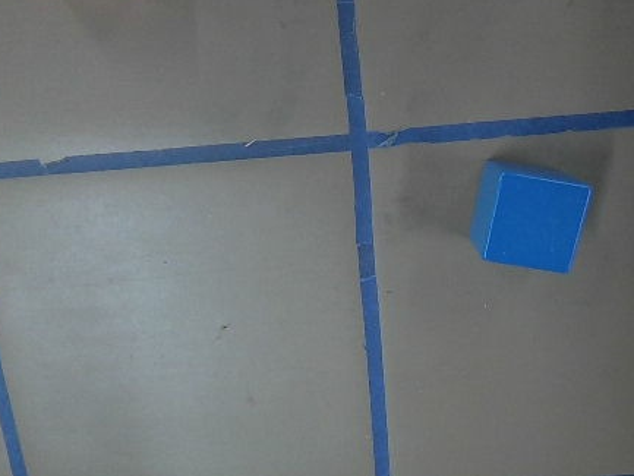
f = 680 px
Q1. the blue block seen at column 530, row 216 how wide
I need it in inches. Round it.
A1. 2in

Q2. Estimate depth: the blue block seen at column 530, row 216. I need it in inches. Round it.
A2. 14in

